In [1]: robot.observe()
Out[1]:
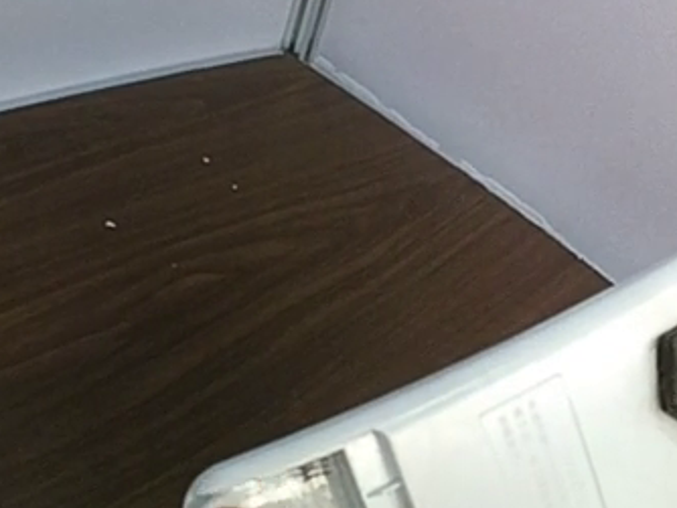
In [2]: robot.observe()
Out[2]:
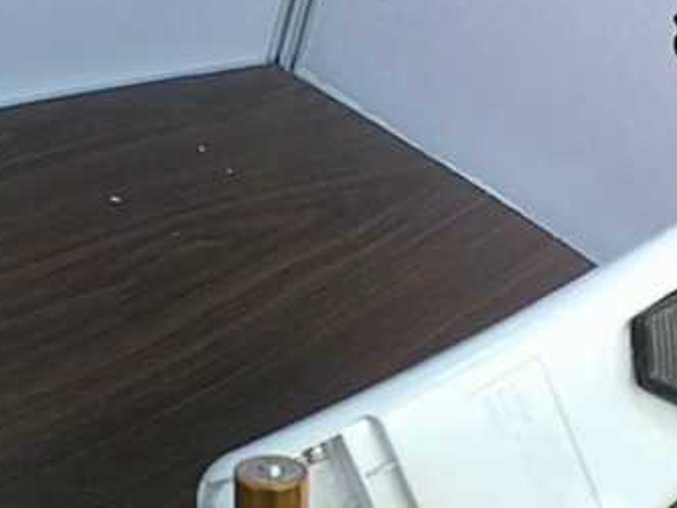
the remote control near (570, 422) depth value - 0.124 m
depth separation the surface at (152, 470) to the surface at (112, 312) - 0.074 m
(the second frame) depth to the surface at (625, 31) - 0.576 m
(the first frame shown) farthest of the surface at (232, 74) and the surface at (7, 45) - the surface at (232, 74)
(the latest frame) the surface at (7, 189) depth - 0.429 m
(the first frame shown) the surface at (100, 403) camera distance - 0.327 m
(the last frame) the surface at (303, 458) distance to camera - 0.115 m
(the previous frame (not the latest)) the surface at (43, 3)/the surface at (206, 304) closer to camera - the surface at (206, 304)
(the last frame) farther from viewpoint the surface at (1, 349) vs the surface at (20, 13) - the surface at (20, 13)
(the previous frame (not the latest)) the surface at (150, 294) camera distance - 0.396 m
